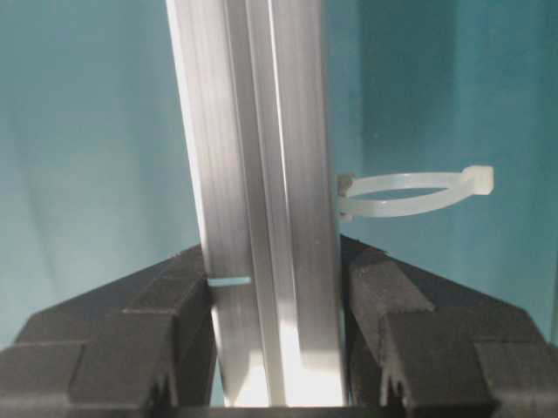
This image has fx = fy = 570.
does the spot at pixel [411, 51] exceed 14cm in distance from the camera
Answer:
yep
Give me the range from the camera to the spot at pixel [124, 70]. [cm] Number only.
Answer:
32.2
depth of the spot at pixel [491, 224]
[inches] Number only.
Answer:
14.4
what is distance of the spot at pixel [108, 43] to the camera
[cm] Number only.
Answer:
31.5
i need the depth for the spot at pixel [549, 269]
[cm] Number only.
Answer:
37.6
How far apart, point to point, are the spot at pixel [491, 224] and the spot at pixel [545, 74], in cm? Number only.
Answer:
9.6
